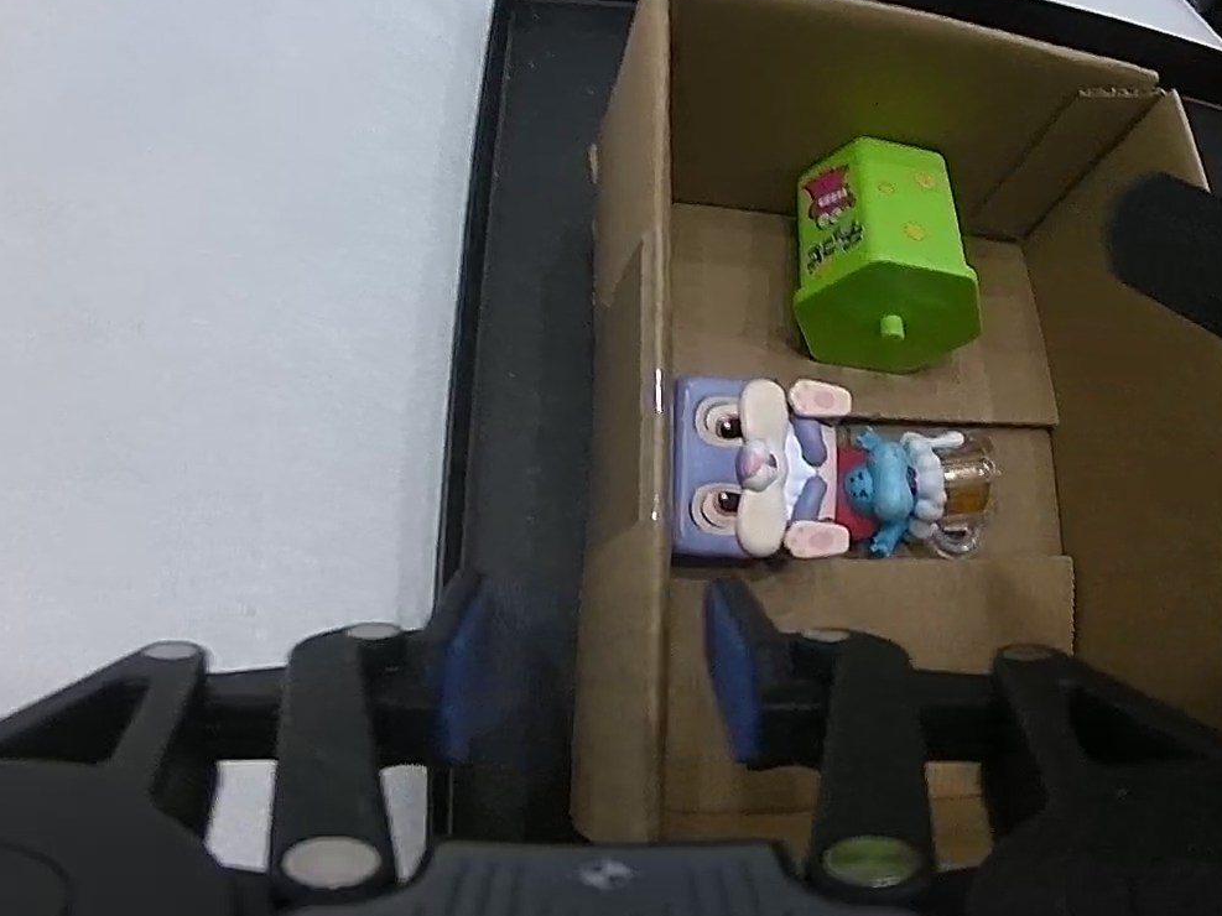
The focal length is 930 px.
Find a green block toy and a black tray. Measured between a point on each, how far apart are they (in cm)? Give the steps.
Green block toy: pixel (890, 300), depth ~ 24.0 cm
Black tray: pixel (525, 355), depth ~ 27.3 cm
Difference across the image ~ 10.1 cm
Depth difference = 27.3 - 24.0 = 3.3 cm
Distance = sqrt(difference across the image**2 + depth difference**2) = sqrt(10.1**2 + 3.3**2) = 10.6 cm
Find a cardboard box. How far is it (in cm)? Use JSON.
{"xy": [1131, 545], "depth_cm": 22.5}
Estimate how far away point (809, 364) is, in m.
0.270
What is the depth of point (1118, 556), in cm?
23.0
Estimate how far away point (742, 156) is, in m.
0.264
